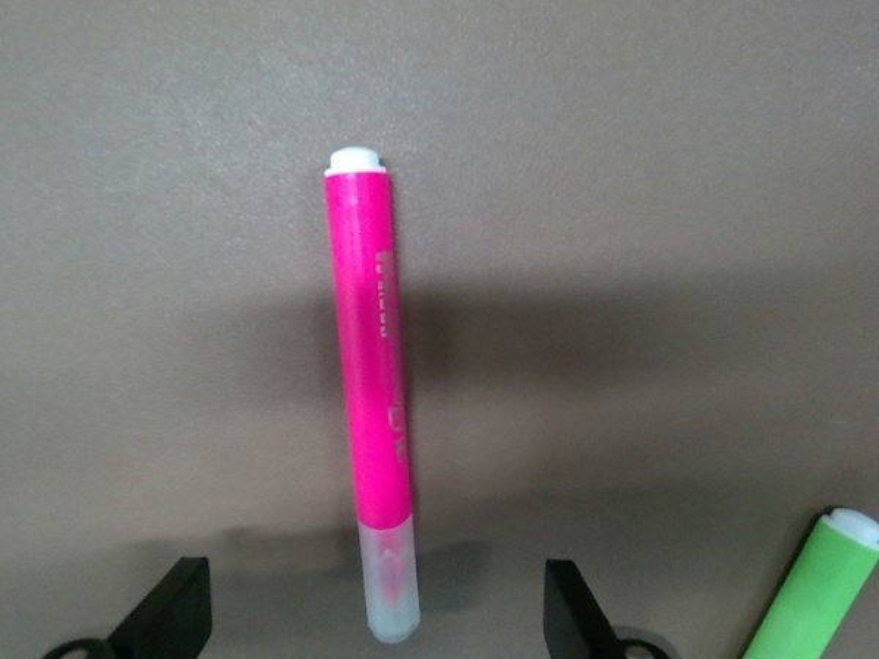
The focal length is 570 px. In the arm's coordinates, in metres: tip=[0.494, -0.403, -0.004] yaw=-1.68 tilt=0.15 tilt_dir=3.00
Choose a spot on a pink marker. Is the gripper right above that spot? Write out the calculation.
Pink marker: pixel (356, 176)
Where the gripper would land: (379, 572)
Error right in the picture ≈ -0.001 m
Error up in the picture ≈ 0.109 m
Picture right, in the arm's axes = (cos(yaw), sin(yaw)) = (cos(-1.68), sin(-1.68)) = (-0.109, -0.994)
Picture up, in the arm's axes = (-sin(yaw), cos(yaw)) = (0.994, -0.109)
Move = error right × picture right + error up × picture up = -0.001 × (-0.109, -0.994) + 0.109 × (0.994, -0.109) = (0.108, -0.011) m
Goal = tip + move = (0.494, -0.403) + (0.108, -0.011) = (0.602, -0.414) m
Length of the move = √(0.108² + (-0.011)²) = 0.109 m
Lined up (within 0.02 m)? 0.109 ≥ 0.02, so no
